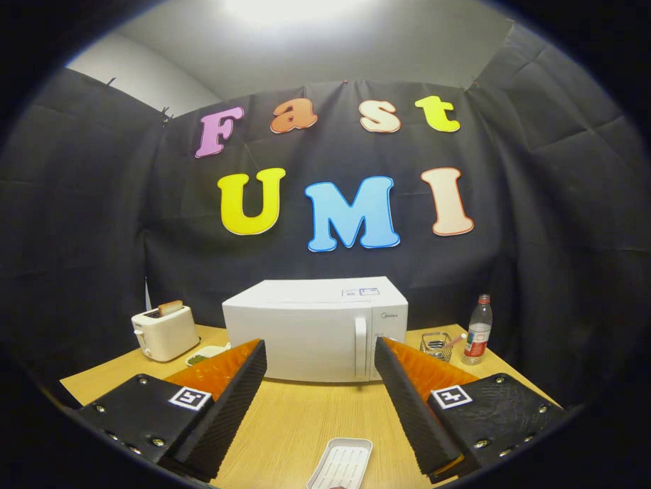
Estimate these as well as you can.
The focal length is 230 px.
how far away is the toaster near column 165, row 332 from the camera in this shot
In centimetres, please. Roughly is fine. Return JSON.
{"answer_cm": 53}
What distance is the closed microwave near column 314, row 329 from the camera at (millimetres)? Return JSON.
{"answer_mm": 432}
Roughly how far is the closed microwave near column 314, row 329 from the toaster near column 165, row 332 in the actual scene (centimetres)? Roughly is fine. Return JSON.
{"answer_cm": 48}
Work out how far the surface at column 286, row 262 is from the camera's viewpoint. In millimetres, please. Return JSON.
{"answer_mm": 897}
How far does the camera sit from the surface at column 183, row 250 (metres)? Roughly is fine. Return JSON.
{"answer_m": 0.93}
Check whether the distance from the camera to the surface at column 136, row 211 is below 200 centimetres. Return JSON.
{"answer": true}
